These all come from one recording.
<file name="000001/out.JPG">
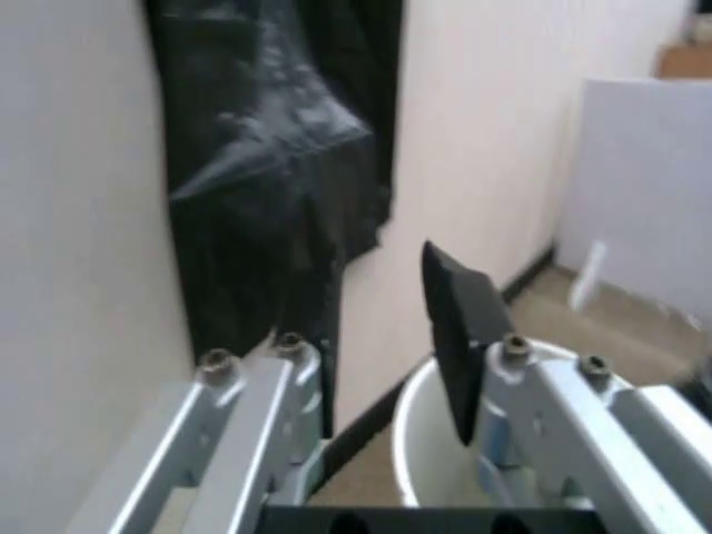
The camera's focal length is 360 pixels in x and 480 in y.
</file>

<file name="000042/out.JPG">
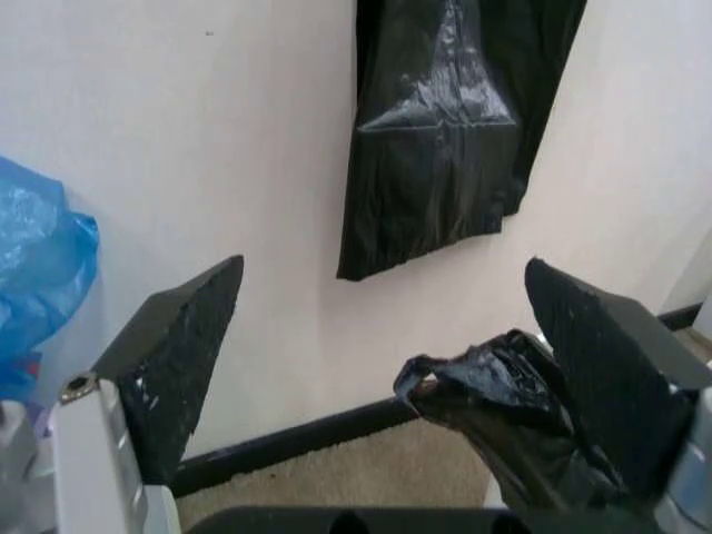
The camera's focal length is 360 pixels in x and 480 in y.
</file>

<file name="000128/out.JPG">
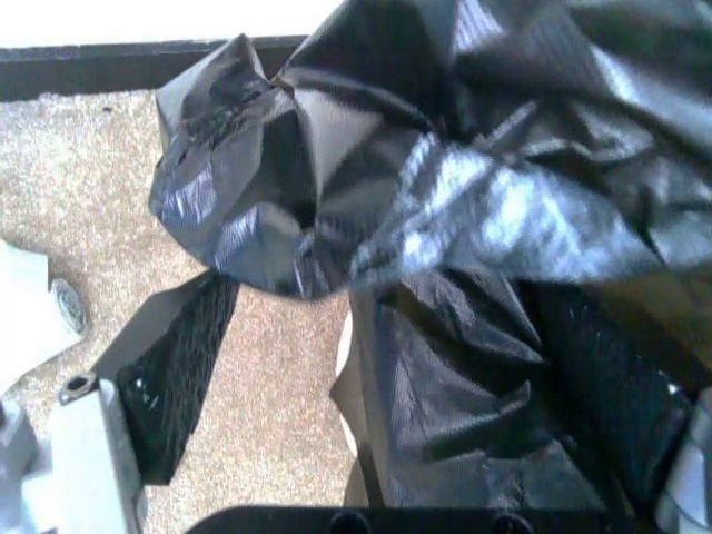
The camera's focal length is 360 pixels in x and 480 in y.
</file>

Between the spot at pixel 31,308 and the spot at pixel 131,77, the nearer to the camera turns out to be the spot at pixel 31,308.
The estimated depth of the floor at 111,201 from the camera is 37.7 cm.
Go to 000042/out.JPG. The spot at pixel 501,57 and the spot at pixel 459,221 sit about 16.5 cm from each other.
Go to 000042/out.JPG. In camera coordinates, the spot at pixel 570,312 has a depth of 9.9 cm.
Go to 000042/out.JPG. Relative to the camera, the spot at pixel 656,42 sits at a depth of 59.5 cm.
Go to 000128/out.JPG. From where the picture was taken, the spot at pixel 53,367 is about 33.9 cm away.
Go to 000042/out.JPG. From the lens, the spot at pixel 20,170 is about 33.4 cm away.
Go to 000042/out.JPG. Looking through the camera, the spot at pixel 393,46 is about 34.2 cm away.
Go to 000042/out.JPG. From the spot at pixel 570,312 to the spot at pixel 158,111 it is 39.6 cm.
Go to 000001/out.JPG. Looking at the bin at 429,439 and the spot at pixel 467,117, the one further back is the spot at pixel 467,117.
